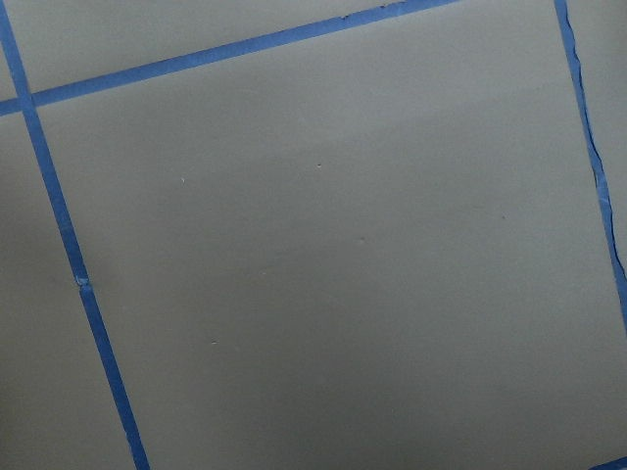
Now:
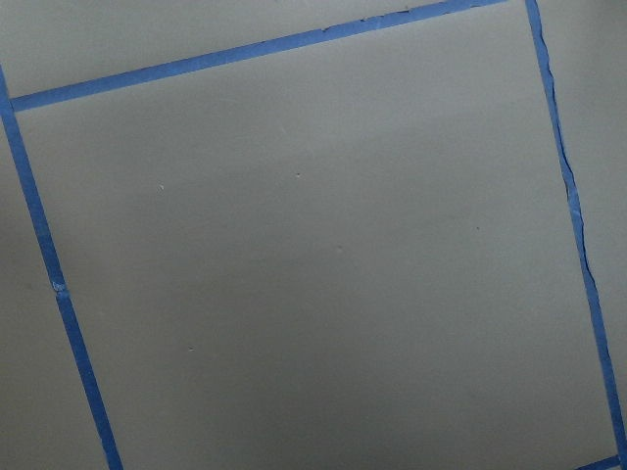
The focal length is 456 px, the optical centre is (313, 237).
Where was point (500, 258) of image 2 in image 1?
[526, 248]
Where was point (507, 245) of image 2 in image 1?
[534, 234]
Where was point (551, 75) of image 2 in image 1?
[577, 60]
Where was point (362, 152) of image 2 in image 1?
[384, 141]
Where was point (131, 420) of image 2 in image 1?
[155, 414]
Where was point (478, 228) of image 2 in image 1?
[504, 218]
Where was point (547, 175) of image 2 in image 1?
[574, 163]
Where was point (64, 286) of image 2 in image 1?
[87, 280]
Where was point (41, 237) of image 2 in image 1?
[64, 231]
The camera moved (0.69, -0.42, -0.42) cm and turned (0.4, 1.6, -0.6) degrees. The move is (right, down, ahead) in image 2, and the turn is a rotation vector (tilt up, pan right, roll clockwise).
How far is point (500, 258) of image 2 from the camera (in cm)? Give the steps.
Match in image 1: (526, 248)
Lens distortion: small
Without the rotation = (526, 248) rotated by (-0.4, -1.6, 0.6) degrees = (511, 253)
Shift in x = 511 - 500 = 11 px
Pixels from centre = 511 - 313 = 198 px
Depth = (focal length × move right - pixels from centre × move ahead) / shift = (456 × 0.69 - 198 × (-0.42)) / 11 = (314.64 - (-83.16)) / 11 = 397.8 / 11 = 36.2 cm
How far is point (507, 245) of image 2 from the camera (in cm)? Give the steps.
Match in image 1: (534, 234)
Lens distortion: small
Without the rotation = (534, 234) rotated by (-0.4, -1.6, 0.6) degrees = (518, 239)
Shift in x = 518 - 507 = 11 px
Pixels from centre = 518 - 313 = 205 px
Depth = (focal length × move right - pixels from centre × move ahead) / shift = (456 × 0.69 - 205 × (-0.42)) / 11 = (314.64 - (-86.1)) / 11 = 400.74 / 11 = 36.4 cm
